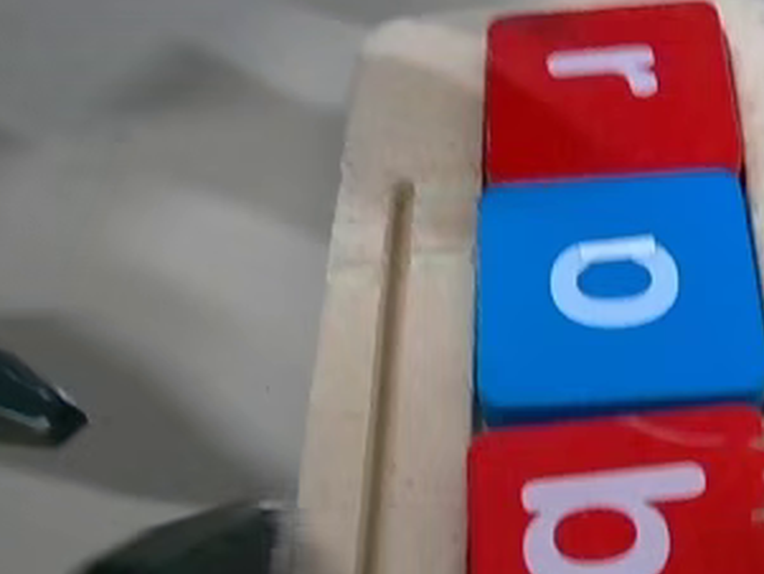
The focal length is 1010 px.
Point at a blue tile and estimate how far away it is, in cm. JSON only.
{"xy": [620, 300], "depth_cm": 11.2}
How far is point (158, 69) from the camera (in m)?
0.152
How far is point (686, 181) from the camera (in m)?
0.120
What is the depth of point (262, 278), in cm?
13.0
